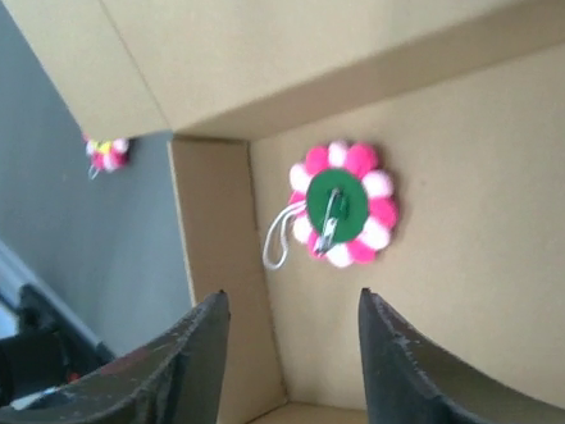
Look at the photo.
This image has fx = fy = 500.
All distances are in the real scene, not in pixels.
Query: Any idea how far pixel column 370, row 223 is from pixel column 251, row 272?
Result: Roughly 3.8 inches.
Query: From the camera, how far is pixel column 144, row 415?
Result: Roughly 2.7 inches.
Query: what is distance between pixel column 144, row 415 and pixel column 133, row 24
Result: Roughly 9.5 inches.
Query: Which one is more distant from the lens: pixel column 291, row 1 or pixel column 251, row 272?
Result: Pixel column 251, row 272.
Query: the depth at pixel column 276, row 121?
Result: Roughly 11.6 inches.
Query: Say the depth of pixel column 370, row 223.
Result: Roughly 10.6 inches.
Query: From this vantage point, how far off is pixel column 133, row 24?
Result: Roughly 10.6 inches.
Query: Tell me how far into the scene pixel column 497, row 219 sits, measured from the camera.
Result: Roughly 9.3 inches.
